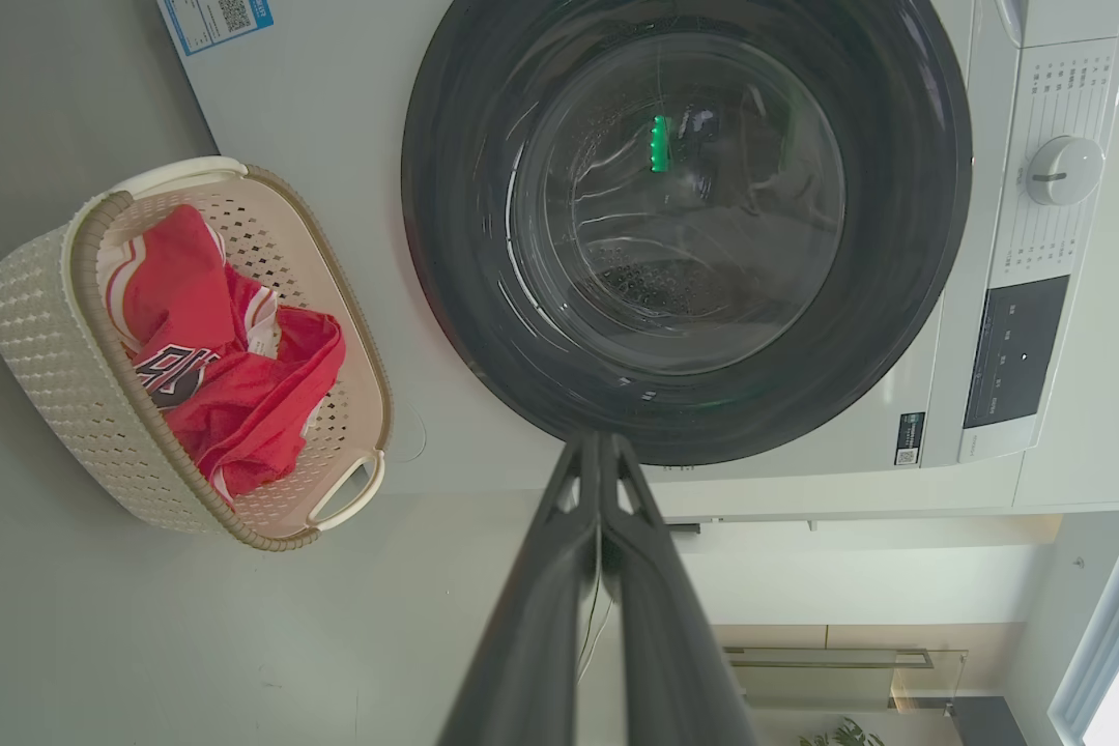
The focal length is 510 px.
the dial seen at (1063, 170) depth: 422 mm
required jaw opening for the dial seen at (1063, 170): 59 mm
